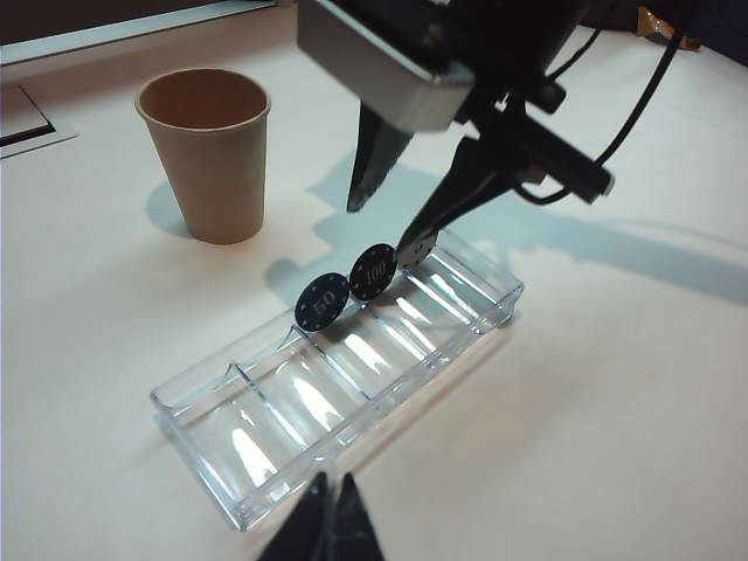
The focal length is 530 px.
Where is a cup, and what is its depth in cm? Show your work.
Position in the image: (208, 152)
Edge pixels: (166, 173), (266, 130)
Apparent size = sqrt((266 - 166)^2 + (173 - 130)^2) = 109 px
True size ≈ 6.5 cm
Depth = focal length * true size / apparent size = 530 * 6.5 / 109 = 31.6 cm
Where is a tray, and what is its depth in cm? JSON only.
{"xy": [223, 438], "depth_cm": 26.1}
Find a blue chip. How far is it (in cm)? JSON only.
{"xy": [321, 303], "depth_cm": 29.9}
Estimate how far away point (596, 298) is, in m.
0.35
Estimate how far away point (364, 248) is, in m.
0.37
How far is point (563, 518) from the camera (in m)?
0.25
